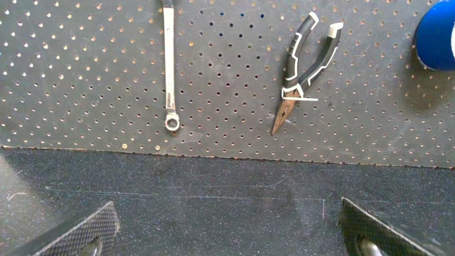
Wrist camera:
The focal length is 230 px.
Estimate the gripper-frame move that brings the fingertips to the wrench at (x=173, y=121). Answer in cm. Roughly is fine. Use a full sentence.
The TCP reaches the wrench at (x=173, y=121) after a tool-frame translation of 9 centimeters left, 7 centimeters down and 24 centimeters forward.
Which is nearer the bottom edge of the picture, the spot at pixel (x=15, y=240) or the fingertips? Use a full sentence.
The spot at pixel (x=15, y=240) is closer to the bottom edge than the fingertips.
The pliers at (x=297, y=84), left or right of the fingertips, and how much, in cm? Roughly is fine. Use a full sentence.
Measured sideways from the fingers, the position of the pliers at (x=297, y=84) is 9 centimeters right.
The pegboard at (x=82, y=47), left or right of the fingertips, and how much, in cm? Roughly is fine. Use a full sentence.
Measured sideways from the fingers, the position of the pegboard at (x=82, y=47) is 20 centimeters left.
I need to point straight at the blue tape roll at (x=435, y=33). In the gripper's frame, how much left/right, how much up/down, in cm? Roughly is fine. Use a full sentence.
To center the blue tape roll at (x=435, y=33) on the tool axis, the gripper moves 25 centimeters right and 5 centimeters up.
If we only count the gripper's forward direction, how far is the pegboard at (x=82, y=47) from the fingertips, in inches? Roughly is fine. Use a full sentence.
The remaining forward travel before the fingers are even with the pegboard at (x=82, y=47) is 9 inches.
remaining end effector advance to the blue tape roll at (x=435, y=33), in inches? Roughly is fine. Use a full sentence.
Along where the gripper points, the separation between its tips and the blue tape roll at (x=435, y=33) is 10 inches.
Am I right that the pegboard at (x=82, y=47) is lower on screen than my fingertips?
No.
